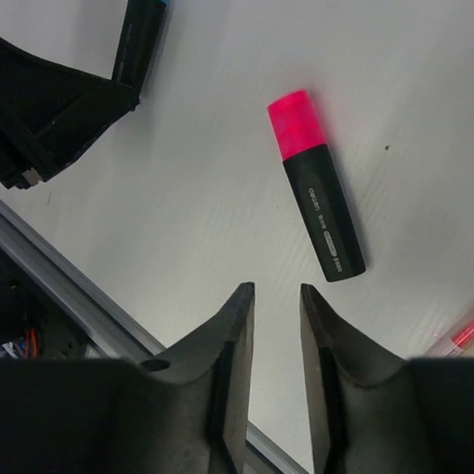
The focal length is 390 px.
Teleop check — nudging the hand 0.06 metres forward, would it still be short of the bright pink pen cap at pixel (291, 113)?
Yep
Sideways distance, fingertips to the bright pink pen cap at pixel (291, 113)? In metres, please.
right: 0.008
